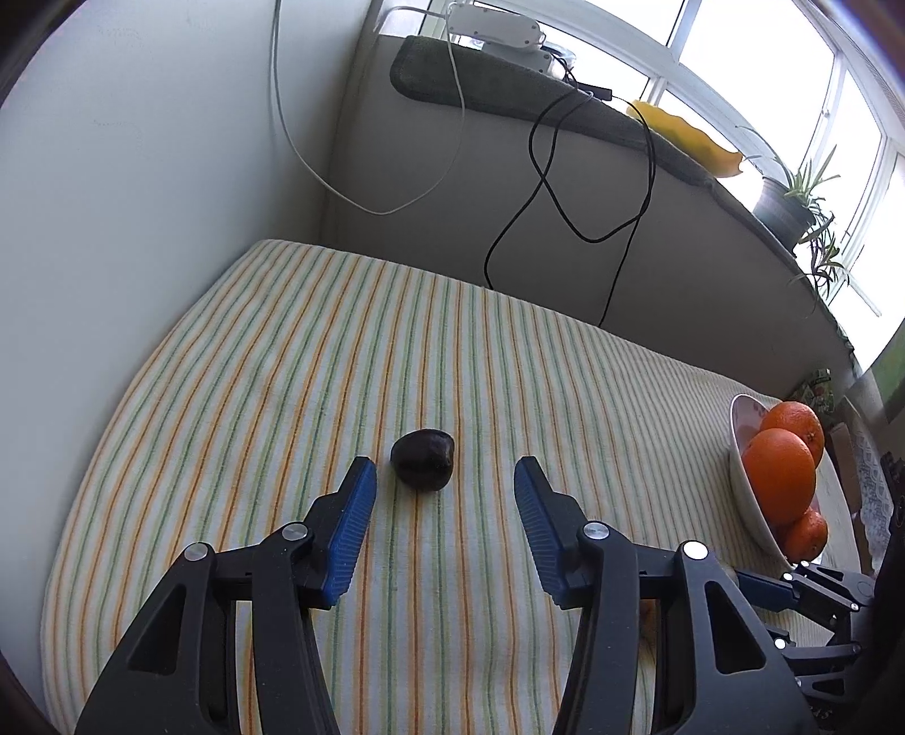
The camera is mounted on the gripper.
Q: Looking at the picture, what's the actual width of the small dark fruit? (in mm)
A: ~24mm
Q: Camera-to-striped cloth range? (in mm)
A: ~170mm
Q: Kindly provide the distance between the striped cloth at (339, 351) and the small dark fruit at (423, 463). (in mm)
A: ~77mm
